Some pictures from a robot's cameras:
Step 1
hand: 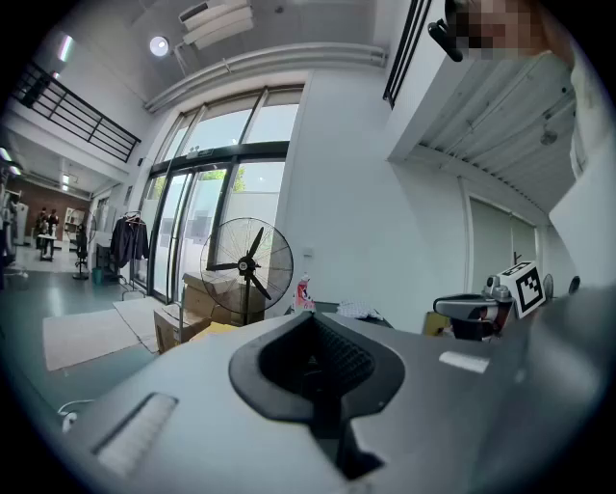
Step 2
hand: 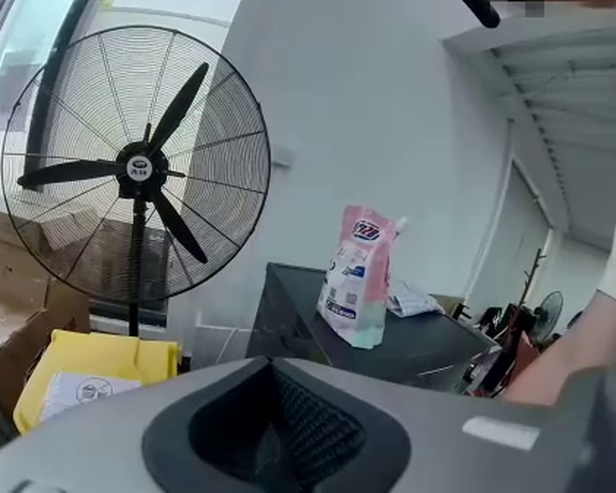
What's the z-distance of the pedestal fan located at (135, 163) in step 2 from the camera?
About 0.39 metres.
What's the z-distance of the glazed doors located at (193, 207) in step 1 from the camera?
It's roughly 1.79 metres from the lens.
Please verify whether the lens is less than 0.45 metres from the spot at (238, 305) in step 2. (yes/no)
no
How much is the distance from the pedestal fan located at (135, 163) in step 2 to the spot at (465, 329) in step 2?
That's roughly 1.03 metres.
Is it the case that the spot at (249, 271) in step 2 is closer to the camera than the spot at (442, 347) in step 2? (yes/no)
no
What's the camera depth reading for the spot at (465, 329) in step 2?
About 0.62 metres.
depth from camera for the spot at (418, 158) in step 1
1.29 metres from the camera.
